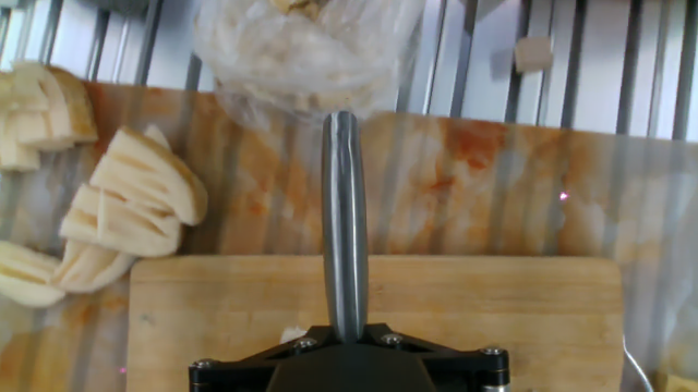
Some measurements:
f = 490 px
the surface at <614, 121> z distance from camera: 36.3 centimeters
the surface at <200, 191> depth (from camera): 36.0 centimeters
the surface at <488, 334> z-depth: 33.6 centimeters
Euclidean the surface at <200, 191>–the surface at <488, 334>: 22.7 centimeters
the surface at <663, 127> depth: 36.0 centimeters
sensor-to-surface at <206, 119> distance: 37.6 centimeters
